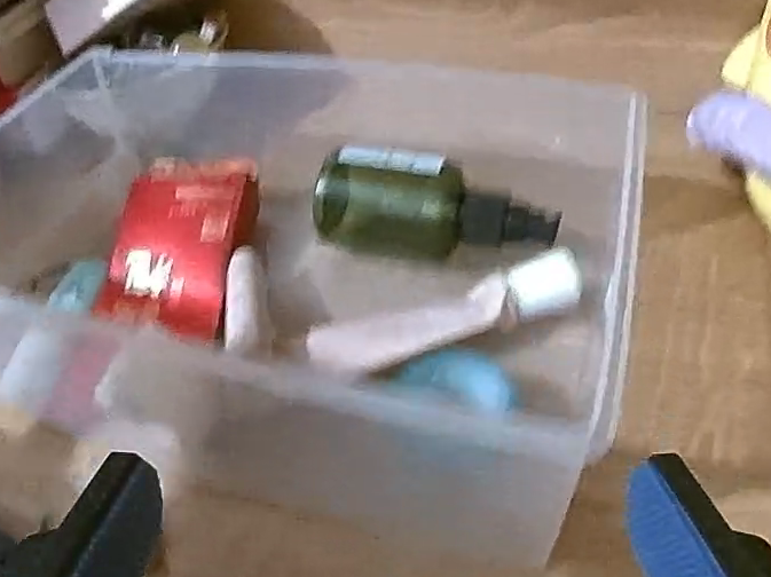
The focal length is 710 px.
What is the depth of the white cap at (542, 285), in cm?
26.2
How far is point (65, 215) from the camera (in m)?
0.31
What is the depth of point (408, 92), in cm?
27.4
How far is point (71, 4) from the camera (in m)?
0.34
